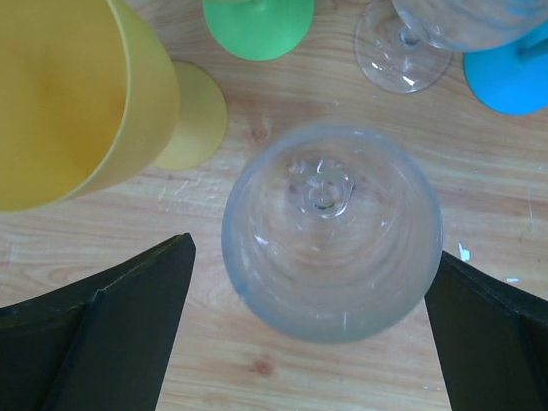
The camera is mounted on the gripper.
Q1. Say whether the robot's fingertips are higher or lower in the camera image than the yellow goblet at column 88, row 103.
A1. lower

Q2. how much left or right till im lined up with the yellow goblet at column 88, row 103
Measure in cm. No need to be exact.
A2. left: 11 cm

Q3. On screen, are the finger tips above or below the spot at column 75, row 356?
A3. above

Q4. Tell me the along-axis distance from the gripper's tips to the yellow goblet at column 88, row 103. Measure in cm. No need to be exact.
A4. approximately 8 cm

